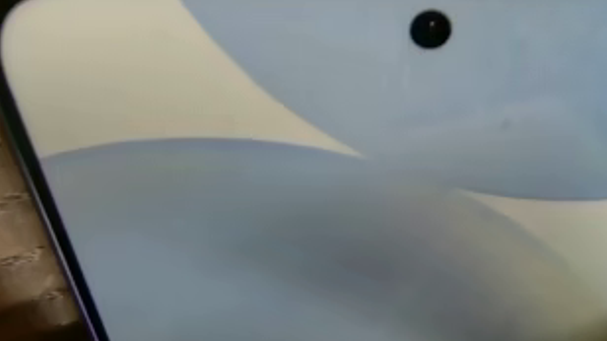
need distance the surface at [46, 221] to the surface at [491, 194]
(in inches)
1.8

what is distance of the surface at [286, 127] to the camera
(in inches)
2.4

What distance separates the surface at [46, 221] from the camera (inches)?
2.7

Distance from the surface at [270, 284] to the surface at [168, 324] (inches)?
0.5

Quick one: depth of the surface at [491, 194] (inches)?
2.5

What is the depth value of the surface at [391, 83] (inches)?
2.3

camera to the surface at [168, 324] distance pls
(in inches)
3.0

